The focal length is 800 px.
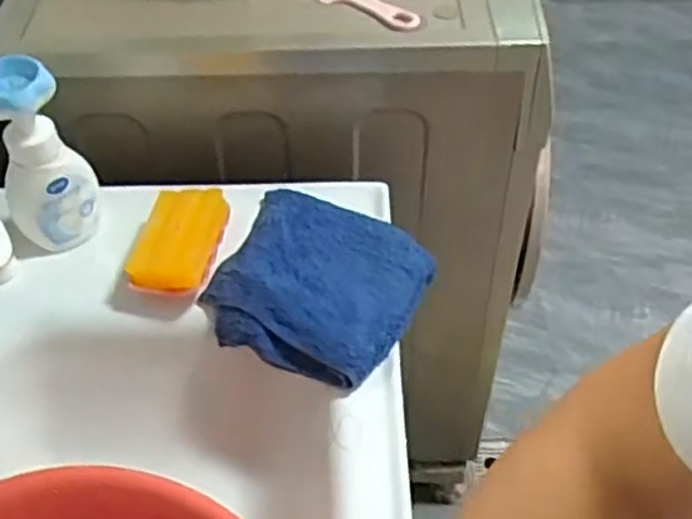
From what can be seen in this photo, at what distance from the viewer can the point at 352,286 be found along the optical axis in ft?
2.35

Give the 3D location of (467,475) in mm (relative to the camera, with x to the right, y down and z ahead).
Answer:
(221, 394, 1465)

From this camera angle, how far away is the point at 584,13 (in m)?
2.12

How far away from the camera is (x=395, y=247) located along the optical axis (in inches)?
29.60

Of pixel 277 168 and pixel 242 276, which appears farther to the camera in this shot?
pixel 277 168

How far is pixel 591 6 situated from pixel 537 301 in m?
0.83

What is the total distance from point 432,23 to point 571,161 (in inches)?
51.99

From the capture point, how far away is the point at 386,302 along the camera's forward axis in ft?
2.31

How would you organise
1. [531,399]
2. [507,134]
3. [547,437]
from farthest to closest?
1. [531,399]
2. [507,134]
3. [547,437]

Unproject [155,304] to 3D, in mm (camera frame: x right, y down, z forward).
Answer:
(-177, 42, 734)

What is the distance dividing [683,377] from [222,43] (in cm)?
63.2

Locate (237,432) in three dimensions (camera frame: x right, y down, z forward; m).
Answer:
(-0.107, 0.170, 0.777)

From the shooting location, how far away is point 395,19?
0.84 m

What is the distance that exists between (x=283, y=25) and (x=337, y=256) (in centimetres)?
25.7

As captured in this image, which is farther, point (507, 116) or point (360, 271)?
point (507, 116)

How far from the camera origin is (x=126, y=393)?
0.77 meters

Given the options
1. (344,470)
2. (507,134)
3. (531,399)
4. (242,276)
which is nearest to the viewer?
(344,470)

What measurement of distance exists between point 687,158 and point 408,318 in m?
1.66

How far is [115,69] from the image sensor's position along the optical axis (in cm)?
81.8

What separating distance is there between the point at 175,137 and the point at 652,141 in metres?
1.60

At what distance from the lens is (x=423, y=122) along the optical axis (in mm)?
886

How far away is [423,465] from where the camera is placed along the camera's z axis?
143.4 cm
